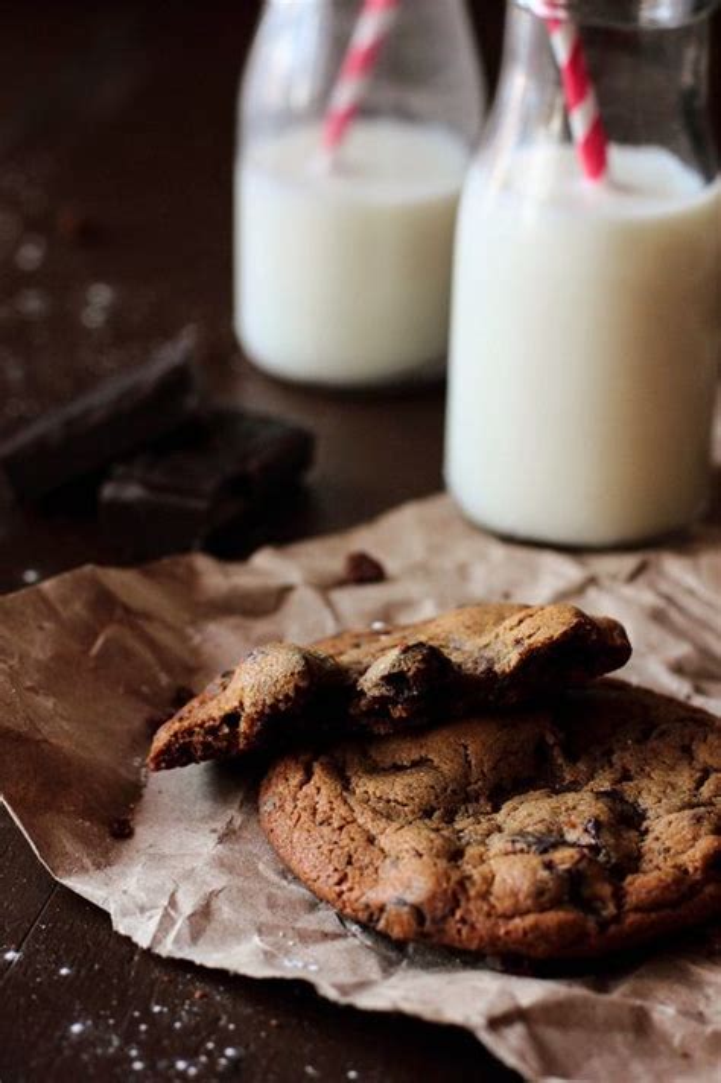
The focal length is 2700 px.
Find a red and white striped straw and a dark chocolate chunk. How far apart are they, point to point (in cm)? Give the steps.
Red and white striped straw: pixel (580, 99), depth ≈ 62.9 cm
Dark chocolate chunk: pixel (201, 479), depth ≈ 66.8 cm
Gap across the image ≈ 12.6 cm
Depth gap = 66.8 - 62.9 = 3.9 cm
Straight-line distance = √(gap across the image² + depth gap²) = √(12.6² + 3.9²) = 13.2 cm
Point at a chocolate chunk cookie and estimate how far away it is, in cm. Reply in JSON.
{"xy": [390, 679], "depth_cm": 54.2}
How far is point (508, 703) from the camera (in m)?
0.55
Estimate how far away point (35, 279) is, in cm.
82.1
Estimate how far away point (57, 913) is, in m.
0.54
